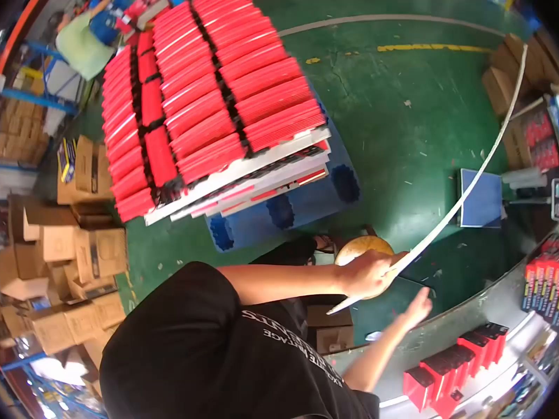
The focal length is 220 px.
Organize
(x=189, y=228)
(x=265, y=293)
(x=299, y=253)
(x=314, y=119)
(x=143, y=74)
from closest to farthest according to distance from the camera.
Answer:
(x=265, y=293) < (x=314, y=119) < (x=143, y=74) < (x=299, y=253) < (x=189, y=228)

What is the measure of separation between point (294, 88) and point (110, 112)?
0.68 metres

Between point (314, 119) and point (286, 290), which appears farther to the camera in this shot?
point (314, 119)

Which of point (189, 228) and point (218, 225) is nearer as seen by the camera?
point (218, 225)

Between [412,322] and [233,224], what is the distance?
1.17 metres

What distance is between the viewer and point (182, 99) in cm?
48.3

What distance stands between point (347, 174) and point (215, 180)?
0.87 metres

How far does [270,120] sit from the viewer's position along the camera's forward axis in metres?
0.43

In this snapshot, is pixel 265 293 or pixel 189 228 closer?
pixel 265 293

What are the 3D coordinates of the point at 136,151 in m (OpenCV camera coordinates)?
(-0.427, -0.175, 0.522)

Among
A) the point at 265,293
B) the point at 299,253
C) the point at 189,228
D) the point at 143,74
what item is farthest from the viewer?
the point at 189,228

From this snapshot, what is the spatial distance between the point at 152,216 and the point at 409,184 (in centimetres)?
156.2

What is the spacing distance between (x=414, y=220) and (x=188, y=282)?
163.1cm

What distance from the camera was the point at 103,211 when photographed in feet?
5.37

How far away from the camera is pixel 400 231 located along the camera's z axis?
140.9cm

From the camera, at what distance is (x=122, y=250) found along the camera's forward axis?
175.3cm

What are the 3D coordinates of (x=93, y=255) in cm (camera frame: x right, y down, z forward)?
(-166.1, 41.5, 135.1)

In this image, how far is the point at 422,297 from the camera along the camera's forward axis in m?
0.48

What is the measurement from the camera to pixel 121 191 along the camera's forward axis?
0.55 m

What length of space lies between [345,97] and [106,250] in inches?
96.17

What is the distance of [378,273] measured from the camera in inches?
12.94

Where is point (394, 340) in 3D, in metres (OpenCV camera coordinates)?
(0.307, 0.344, 0.427)

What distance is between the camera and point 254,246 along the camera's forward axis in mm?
1333
